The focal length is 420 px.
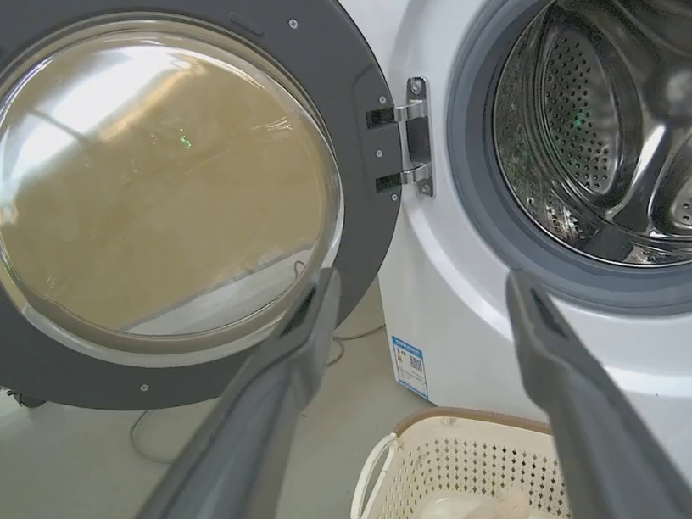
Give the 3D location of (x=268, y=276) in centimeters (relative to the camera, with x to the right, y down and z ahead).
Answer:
(-8.0, 1.8, 45.5)

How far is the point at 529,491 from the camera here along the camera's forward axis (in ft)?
1.716

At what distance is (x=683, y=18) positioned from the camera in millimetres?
509

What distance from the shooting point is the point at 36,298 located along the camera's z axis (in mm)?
391

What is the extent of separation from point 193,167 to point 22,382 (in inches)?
10.03

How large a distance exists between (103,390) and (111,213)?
0.190m

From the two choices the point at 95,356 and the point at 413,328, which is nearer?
the point at 95,356

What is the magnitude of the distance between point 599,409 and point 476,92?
42.7 centimetres

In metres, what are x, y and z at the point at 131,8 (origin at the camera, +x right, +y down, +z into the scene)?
(-0.165, -0.195, 0.343)

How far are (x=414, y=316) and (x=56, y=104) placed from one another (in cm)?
48.6

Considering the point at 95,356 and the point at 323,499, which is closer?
the point at 95,356

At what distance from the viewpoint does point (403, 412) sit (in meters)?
0.747

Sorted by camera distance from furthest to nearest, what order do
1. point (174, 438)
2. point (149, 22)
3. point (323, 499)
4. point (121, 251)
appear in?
point (174, 438) > point (323, 499) > point (121, 251) > point (149, 22)

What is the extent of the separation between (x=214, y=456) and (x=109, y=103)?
0.371m

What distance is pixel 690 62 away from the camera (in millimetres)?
529

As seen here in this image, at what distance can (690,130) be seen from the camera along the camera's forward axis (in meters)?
0.560

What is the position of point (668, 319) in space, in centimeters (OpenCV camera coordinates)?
(31.0, 5.8, 35.4)

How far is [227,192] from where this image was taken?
0.412 metres

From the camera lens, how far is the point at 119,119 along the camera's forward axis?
36.4 cm

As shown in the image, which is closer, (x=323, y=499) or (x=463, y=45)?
(x=463, y=45)

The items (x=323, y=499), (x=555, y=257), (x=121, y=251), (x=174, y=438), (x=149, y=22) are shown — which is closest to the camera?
(x=149, y=22)

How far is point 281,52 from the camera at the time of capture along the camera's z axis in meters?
0.391

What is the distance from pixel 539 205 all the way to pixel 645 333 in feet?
1.235
